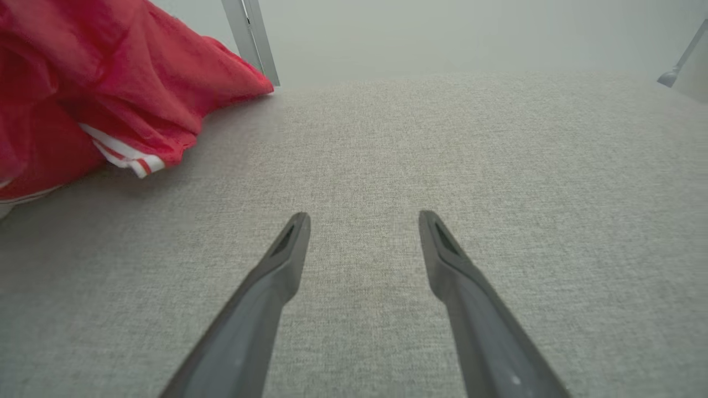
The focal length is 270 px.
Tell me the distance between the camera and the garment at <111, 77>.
Maybe 6.6 inches.
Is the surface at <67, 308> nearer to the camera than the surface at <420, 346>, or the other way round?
The surface at <420, 346> is closest.
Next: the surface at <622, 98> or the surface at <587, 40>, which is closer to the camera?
I'd say the surface at <622, 98>.
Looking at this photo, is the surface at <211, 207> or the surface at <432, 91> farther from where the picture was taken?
It would be the surface at <432, 91>.
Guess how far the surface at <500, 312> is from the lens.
I'd say 2.6 inches.
